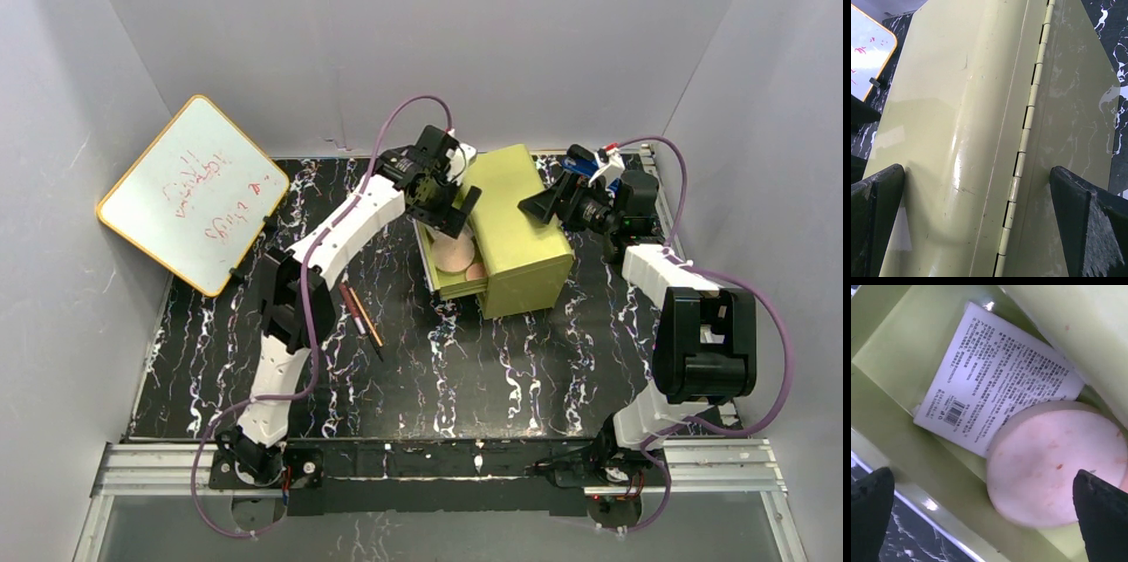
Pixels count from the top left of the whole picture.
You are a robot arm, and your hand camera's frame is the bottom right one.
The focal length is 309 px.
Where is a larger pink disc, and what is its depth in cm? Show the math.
Position in the image: (1057, 460)
Edges: (995, 508), (1106, 418)
Size in pixels = √((1106 - 995)² + (508 - 418)²) = 143 px
Physical size ≈ 8.4 cm
Distance from the camera = focal length × physical size / size in pixels = 309 × 8.4 / 143 = 18.2 cm
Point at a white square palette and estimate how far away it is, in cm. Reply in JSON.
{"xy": [997, 379], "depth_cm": 17.5}
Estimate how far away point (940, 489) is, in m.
0.17
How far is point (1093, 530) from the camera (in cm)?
11.9
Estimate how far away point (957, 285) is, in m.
0.17
